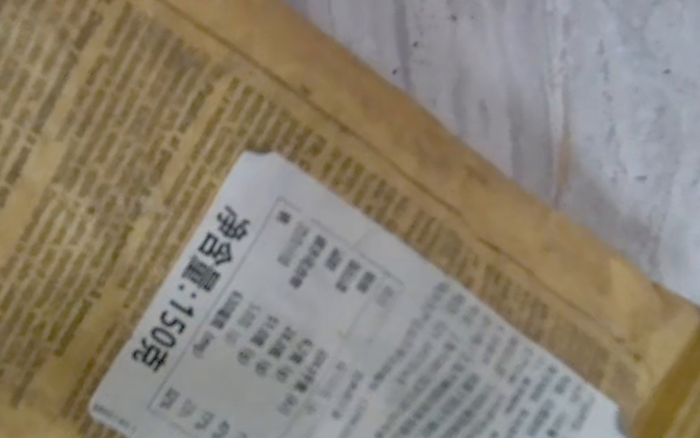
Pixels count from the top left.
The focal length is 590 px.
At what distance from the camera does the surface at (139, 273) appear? ~8.8 centimeters
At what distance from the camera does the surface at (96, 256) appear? ~8.5 centimeters
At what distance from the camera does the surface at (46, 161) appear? ~8.0 centimeters
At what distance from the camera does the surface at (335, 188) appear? ~10.1 centimeters
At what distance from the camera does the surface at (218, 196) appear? ~9.2 centimeters
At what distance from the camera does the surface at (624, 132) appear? ~16.5 centimeters
